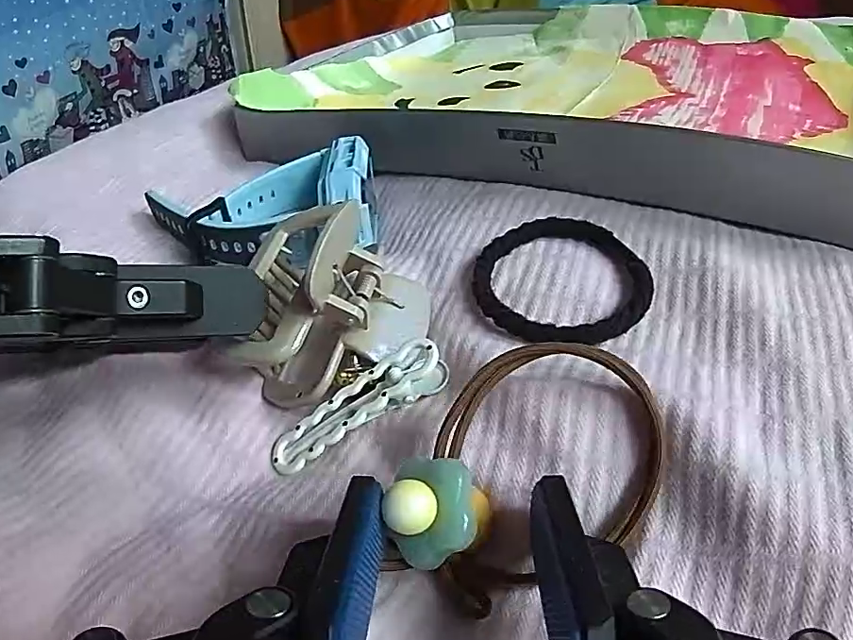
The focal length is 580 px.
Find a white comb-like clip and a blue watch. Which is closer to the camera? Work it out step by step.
White comb-like clip: pixel (416, 372), depth ≈ 15.7 cm
Blue watch: pixel (222, 231), depth ≈ 20.0 cm
Depths: 15.7 < 20.0
Closer: white comb-like clip
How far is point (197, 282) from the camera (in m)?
0.136
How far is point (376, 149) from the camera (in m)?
0.246
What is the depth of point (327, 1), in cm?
123.5
